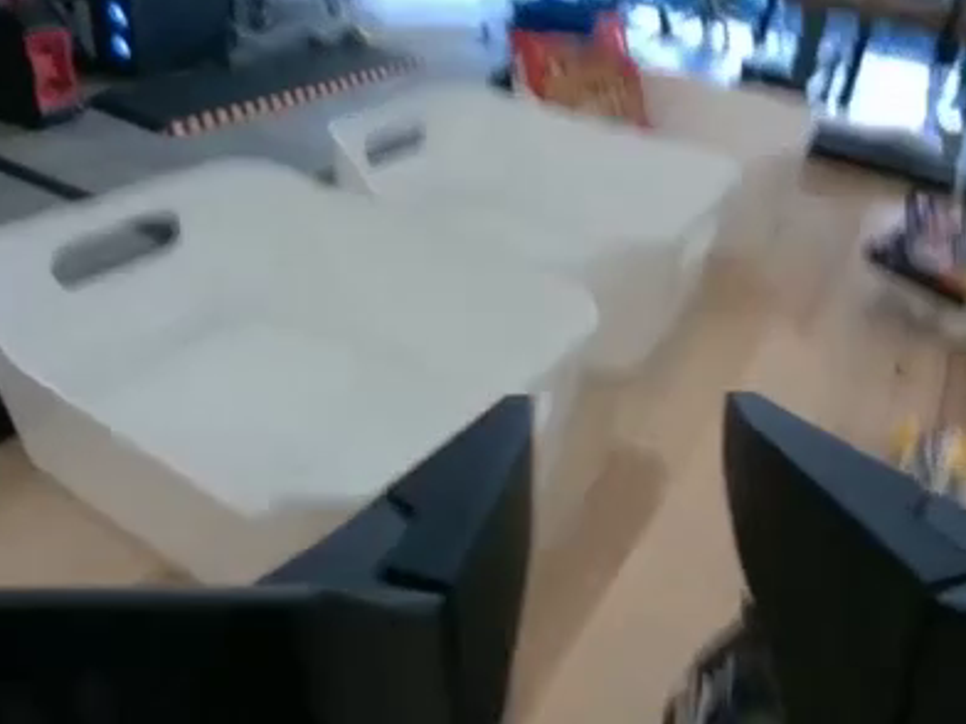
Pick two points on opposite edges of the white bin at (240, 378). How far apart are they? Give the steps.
Physical size ≈ 18.3 cm
Edges: (23, 441), (504, 264)
Size in pixels = √((504 − 23)² + (441 − 264)²) = 513 px
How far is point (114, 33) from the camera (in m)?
2.893
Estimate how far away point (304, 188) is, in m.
0.349
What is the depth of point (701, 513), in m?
0.315
